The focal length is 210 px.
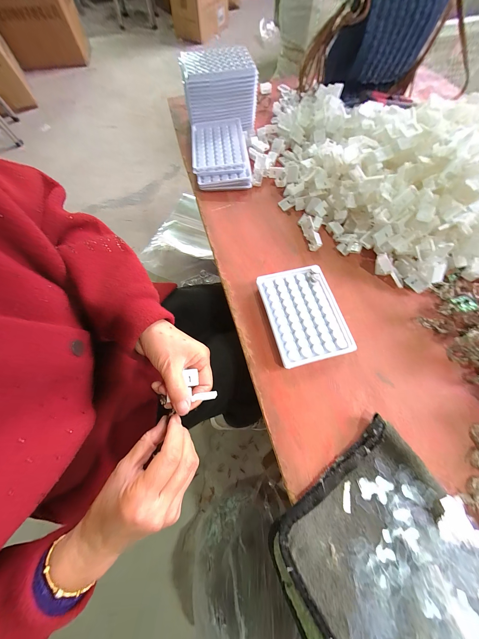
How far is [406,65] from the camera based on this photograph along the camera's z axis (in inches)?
17.40

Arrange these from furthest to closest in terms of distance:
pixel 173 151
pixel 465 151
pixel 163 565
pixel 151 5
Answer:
pixel 151 5 > pixel 173 151 > pixel 163 565 > pixel 465 151

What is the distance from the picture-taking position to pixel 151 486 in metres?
0.181

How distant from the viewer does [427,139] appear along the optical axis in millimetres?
304

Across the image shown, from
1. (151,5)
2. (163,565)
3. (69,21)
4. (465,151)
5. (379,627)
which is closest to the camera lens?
(379,627)

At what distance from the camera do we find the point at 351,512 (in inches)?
8.33

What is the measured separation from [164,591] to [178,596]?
0.136 feet

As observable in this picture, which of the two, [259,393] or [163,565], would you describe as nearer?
[259,393]

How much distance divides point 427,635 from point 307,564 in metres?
0.100

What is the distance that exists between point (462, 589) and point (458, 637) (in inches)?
1.21

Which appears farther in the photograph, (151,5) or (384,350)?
(151,5)

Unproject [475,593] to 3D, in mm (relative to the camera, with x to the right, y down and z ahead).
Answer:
(203, 235, 184)

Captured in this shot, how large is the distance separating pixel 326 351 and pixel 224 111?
47.2cm

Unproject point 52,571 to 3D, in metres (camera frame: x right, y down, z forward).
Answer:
(-0.159, 0.215, 0.183)

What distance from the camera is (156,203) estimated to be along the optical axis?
1063mm

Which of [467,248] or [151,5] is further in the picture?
[151,5]

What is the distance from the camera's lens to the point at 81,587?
19.4 centimetres

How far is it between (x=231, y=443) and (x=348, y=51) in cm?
99.7

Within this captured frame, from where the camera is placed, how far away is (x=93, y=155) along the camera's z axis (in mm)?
1143

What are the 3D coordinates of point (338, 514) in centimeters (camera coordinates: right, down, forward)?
(9.8, 19.2, 21.2)

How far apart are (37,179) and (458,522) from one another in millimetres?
578

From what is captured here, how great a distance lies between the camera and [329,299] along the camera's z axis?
0.946 ft

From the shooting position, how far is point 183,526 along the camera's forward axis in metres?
0.621
